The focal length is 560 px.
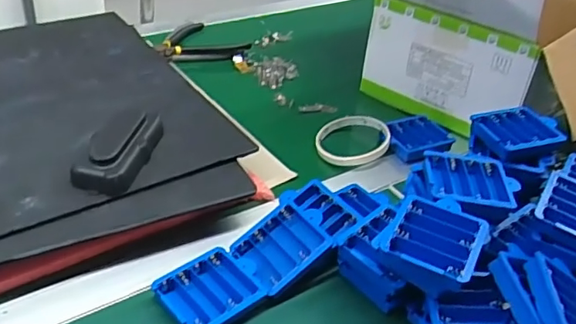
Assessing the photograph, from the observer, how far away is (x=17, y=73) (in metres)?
0.607

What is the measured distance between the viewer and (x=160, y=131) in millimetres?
531

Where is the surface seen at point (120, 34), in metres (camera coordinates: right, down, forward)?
(-0.212, -0.161, 0.706)

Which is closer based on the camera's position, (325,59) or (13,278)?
(13,278)

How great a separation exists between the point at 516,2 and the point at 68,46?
19.34 inches

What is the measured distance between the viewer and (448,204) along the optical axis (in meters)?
0.433

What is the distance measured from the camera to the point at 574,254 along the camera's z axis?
1.398ft

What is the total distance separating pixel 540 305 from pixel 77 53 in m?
0.544

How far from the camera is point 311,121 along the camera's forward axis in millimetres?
672

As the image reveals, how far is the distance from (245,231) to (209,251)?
36 millimetres

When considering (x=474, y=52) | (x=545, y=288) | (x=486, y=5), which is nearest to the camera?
(x=545, y=288)

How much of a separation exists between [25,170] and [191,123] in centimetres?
16.1

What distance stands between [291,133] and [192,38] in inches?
10.04

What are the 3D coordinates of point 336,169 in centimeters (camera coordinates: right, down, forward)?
(5.2, 0.8, 60.3)

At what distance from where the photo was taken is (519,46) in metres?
0.574

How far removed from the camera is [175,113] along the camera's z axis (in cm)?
57.9

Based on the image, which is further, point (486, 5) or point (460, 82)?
point (460, 82)

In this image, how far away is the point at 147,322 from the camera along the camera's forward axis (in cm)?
41.6

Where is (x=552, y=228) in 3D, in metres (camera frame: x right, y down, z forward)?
(0.205, 0.052, 0.433)

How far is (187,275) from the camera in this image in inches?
17.80

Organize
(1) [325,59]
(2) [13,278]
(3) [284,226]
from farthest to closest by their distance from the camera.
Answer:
1. (1) [325,59]
2. (3) [284,226]
3. (2) [13,278]

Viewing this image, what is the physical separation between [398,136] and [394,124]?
0.019 meters
